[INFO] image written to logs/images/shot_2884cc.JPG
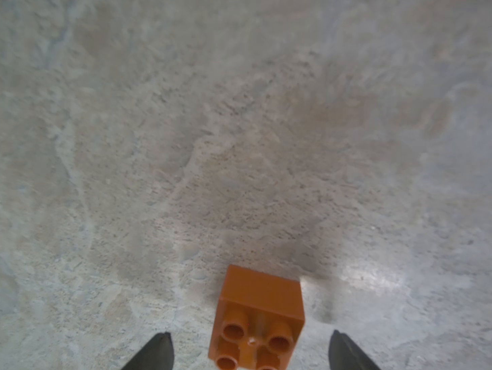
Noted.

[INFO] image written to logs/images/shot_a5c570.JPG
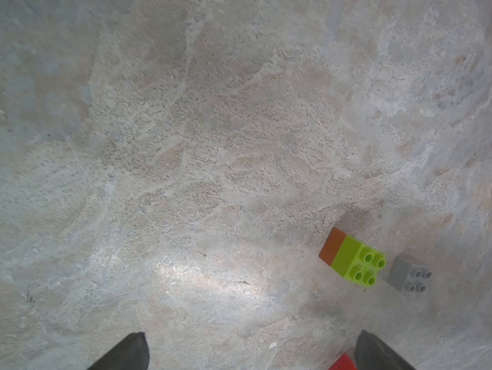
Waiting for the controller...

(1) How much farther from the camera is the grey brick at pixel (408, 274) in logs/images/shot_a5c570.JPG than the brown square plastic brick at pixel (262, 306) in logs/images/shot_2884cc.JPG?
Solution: 0.163 metres
